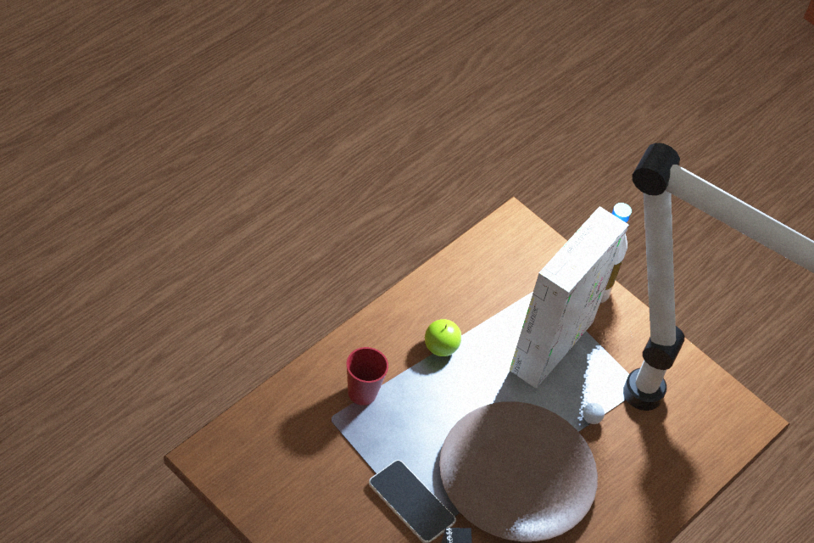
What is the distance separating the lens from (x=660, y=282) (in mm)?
2515

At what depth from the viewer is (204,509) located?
321.8cm

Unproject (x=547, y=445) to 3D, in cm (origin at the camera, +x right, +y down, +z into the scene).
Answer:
(23.4, 28.9, 268.2)

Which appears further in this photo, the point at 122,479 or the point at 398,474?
the point at 122,479

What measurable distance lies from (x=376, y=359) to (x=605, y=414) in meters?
0.408

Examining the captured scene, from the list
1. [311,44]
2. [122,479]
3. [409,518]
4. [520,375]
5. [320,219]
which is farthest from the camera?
[311,44]

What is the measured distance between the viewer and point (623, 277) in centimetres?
369.6

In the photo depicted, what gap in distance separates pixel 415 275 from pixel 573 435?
0.416m

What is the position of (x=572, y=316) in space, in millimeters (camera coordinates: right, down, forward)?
(274, 75, 2666)

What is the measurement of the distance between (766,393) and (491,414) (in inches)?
42.35

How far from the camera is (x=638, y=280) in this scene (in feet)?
12.127

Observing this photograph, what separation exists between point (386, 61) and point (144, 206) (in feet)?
2.472

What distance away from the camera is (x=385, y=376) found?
8.676 ft

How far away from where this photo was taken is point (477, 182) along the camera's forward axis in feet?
12.516

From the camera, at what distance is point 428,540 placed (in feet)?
8.355

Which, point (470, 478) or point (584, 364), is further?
point (584, 364)

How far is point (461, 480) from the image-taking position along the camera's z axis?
2615 millimetres
